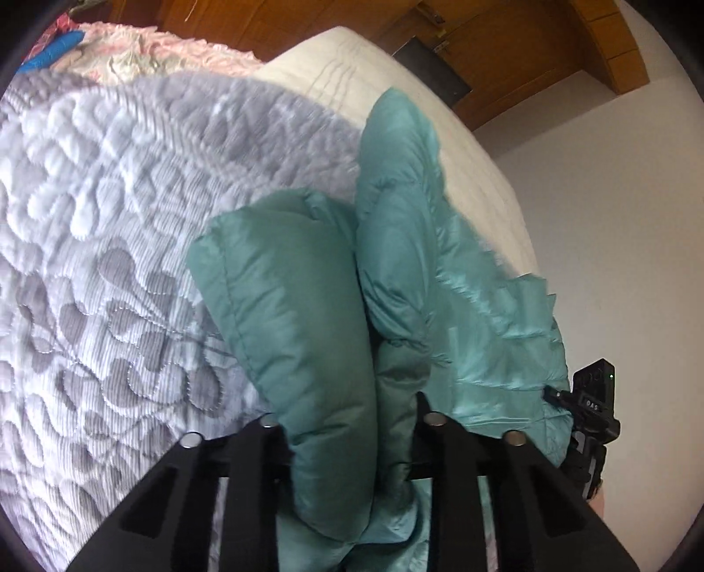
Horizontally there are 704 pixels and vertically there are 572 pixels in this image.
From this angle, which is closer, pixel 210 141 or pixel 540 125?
pixel 210 141

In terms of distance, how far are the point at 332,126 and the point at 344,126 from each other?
1.08 inches

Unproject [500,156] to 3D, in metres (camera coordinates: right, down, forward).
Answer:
(1.140, -1.080, 1.642)

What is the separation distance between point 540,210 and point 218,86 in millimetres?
1702

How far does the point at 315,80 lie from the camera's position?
0.299m

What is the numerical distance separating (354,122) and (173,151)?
0.871 feet

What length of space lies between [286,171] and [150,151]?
0.112m

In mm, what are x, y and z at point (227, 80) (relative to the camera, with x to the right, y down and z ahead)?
(-109, -190, 161)

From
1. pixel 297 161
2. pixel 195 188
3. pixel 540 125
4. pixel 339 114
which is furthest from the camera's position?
pixel 540 125

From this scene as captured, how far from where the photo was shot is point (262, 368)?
8.5 centimetres

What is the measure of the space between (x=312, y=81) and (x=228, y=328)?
1.242 ft

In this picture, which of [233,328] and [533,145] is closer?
[233,328]

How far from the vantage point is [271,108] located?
19.8cm

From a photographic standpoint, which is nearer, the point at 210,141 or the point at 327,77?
the point at 210,141

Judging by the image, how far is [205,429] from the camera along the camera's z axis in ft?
0.339

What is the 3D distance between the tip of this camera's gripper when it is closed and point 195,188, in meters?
0.139

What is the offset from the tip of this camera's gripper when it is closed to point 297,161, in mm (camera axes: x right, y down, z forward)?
(-47, -153, 82)

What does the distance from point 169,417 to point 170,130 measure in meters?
0.175

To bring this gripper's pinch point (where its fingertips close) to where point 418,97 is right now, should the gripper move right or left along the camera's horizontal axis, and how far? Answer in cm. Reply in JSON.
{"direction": "right", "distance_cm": 18.6}

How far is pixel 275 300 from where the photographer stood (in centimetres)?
8.6

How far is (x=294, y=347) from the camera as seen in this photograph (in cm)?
8.3

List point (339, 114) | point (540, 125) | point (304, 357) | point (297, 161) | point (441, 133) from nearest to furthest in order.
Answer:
point (304, 357)
point (297, 161)
point (339, 114)
point (441, 133)
point (540, 125)

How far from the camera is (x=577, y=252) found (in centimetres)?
100.7

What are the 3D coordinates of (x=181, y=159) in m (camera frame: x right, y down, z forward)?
(-0.110, -0.089, 0.132)

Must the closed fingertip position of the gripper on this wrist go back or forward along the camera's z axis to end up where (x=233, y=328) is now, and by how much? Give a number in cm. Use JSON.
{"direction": "back", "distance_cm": 4.1}

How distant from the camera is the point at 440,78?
0.976m

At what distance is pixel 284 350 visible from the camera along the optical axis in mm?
83
